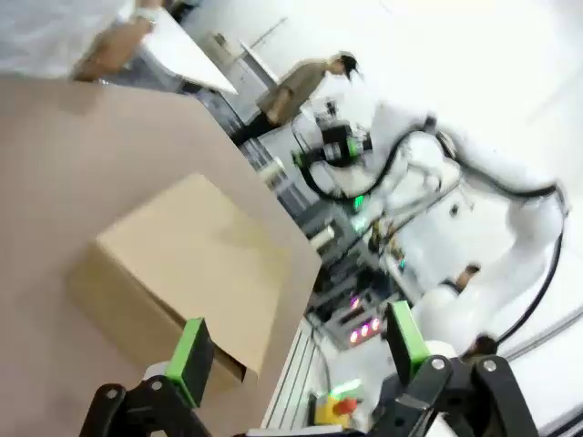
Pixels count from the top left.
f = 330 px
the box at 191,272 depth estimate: 12.4 in
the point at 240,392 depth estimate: 15.0 in
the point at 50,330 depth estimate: 8.9 in
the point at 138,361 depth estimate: 11.2 in
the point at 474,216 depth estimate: 106.4 in
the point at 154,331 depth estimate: 10.5 in
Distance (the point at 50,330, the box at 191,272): 6.0 in
